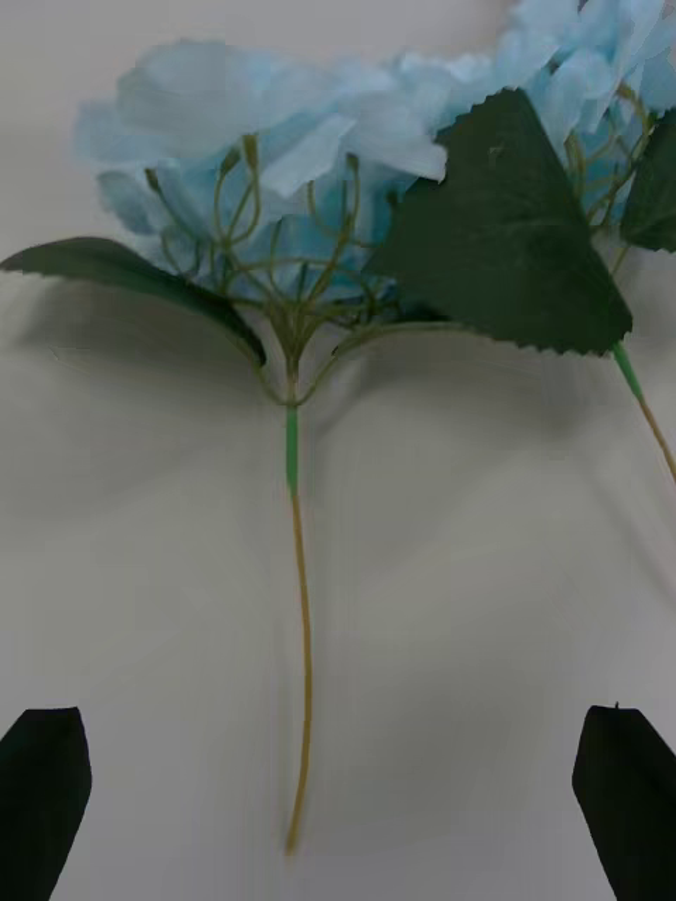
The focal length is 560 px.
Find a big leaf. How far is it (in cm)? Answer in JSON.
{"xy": [506, 235], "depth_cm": 17.2}
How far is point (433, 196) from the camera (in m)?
0.183
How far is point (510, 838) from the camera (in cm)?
23.2
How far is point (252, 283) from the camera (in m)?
0.203
